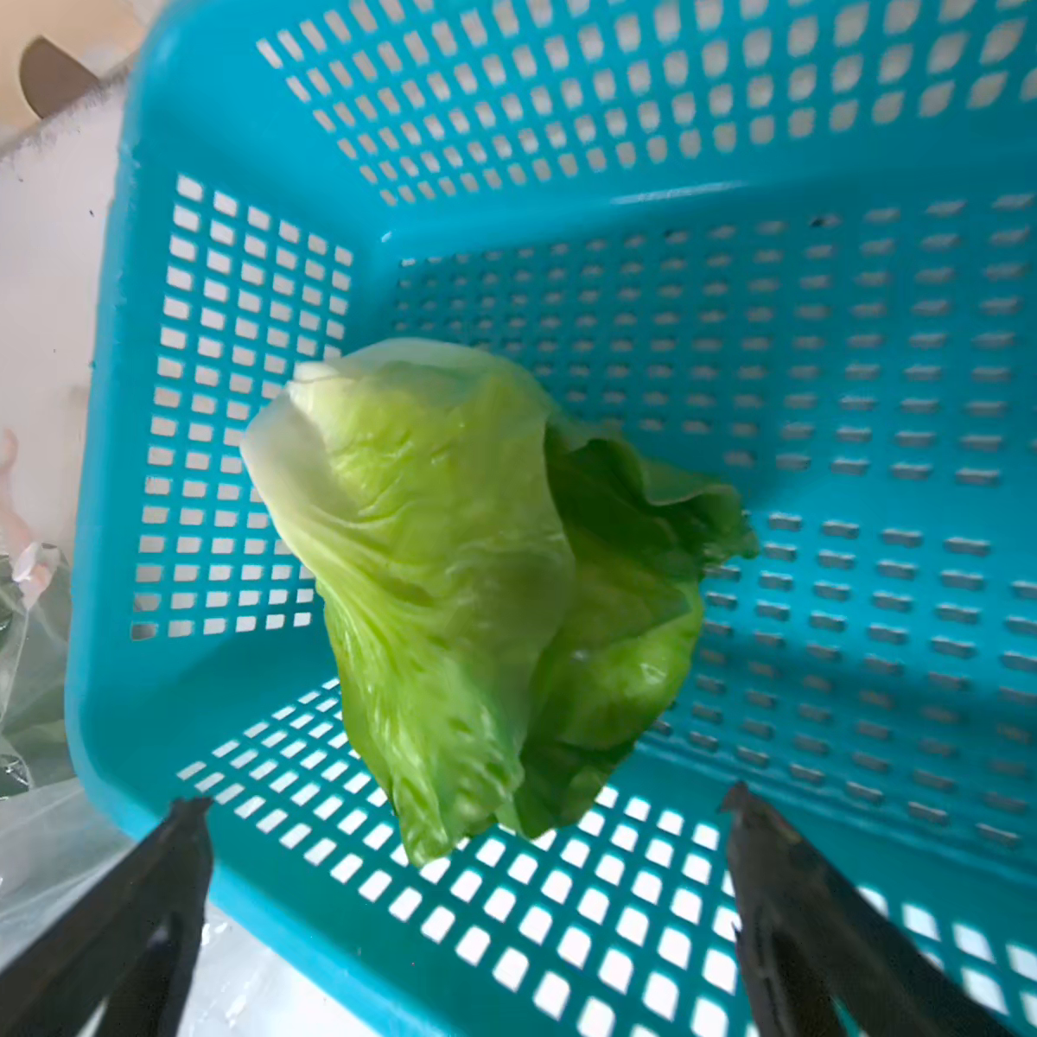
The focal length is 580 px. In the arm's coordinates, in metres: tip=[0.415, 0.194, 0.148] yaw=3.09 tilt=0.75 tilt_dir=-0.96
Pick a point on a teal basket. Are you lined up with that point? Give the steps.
Teal basket: at (117, 539)
Going straight down, the gripper lands at: (597, 733)
Error right in the image ≈ -0.171 m
Error up in the image ≈ 0.051 m
Image right, in the arm's axes = (cos(yaw), sin(yaw)) = (cos(3.09), sin(3.09)) = (-0.999, 0.052)
Image up, in the arm's axes = (-sin(yaw), cos(yaw)) = (-0.052, -0.999)
Move = error right × image right + error up × image up = -0.171 × (-0.999, 0.052) + 0.051 × (-0.052, -0.999) = (0.168, -0.060) m
Goal = tip + move = (0.415, 0.194) + (0.168, -0.060) = (0.583, 0.134) m
Distance to move = √(0.168² + (-0.060)²) = 0.178 m
Lined up (within 0.02 m)? 0.178 ≥ 0.02, so no
